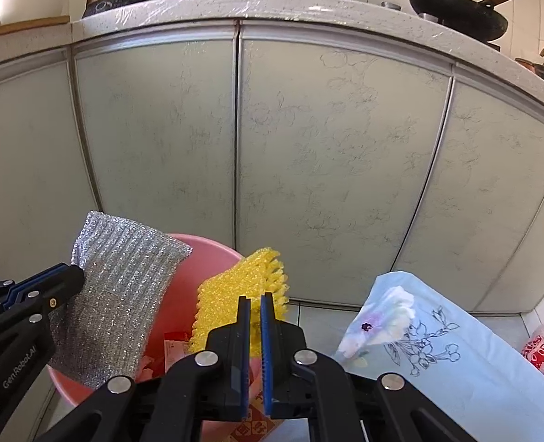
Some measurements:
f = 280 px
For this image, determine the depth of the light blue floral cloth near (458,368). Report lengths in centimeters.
19.7 cm
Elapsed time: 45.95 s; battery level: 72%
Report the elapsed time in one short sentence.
The elapsed time is 45.95 s.
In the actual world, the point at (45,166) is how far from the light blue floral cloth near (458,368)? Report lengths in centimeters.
73.4 cm
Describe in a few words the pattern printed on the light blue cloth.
Grey floral outline pattern
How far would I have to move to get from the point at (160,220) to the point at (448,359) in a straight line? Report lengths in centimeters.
65.4 cm
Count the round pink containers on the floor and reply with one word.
One
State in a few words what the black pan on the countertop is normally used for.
Cooking food
